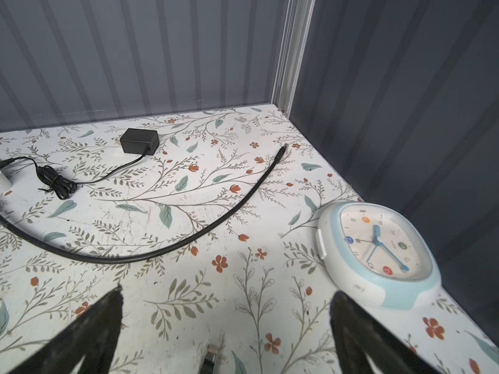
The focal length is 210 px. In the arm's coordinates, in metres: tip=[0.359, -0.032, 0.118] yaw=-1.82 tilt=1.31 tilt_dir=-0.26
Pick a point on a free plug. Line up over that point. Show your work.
Free plug: pixel (210, 355)
Where the gripper would land: (220, 360)
Offset right in the image ~ -0.008 m
Offset up in the image ~ 0.003 m
Image right, in the arm's axes = (cos(yaw), sin(yaw)) = (cos(-1.82), sin(-1.82)) = (-0.247, -0.969)
Image up, in the arm's axes = (-sin(yaw), cos(yaw)) = (0.969, -0.247)
Move = offset right * image right + offset up * image up = -0.008 * (-0.247, -0.969) + 0.003 * (0.969, -0.247) = (0.005, 0.007) m
New position = tip + move = (0.359, -0.032) + (0.005, 0.007) = (0.364, -0.025) m
Length of the move = sqrt(0.005**2 + 0.007**2) = 0.009 m
Lined up before the move (within 0.02 m)? 0.009 < 0.02, so yes
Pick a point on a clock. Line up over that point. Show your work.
Clock: pixel (379, 252)
Where the gripper would land: (220, 360)
Offset right in the image ~ 0.147 m
Offset up in the image ~ 0.067 m
Image right, in the arm's axes = (cos(yaw), sin(yaw)) = (cos(-1.82), sin(-1.82)) = (-0.247, -0.969)
Image up, in the arm's axes = (-sin(yaw), cos(yaw)) = (0.969, -0.247)
Move = offset right * image right + offset up * image up = 0.147 * (-0.247, -0.969) + 0.067 * (0.969, -0.247) = (0.029, -0.159) m
New position = tip + move = (0.359, -0.032) + (0.029, -0.159) = (0.388, -0.191) m
Length of the move = sqrt(0.029**2 + (-0.159)**2) = 0.162 m
Lined up before the move (within 0.02 m)? 0.162 >= 0.02, so no
